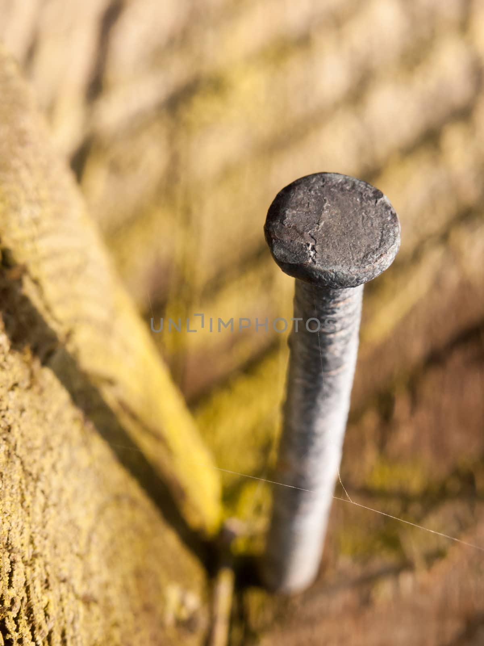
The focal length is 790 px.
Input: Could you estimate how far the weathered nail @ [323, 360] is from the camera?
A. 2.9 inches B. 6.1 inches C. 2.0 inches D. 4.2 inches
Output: C
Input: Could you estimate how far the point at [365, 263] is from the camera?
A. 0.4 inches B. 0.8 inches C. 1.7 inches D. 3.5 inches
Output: C
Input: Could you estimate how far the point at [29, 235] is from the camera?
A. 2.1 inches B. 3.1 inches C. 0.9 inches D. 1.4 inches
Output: A
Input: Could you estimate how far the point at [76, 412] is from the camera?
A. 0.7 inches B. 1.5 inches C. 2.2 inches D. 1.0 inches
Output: C
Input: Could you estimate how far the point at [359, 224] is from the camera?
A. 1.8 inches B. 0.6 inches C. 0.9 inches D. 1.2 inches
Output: A
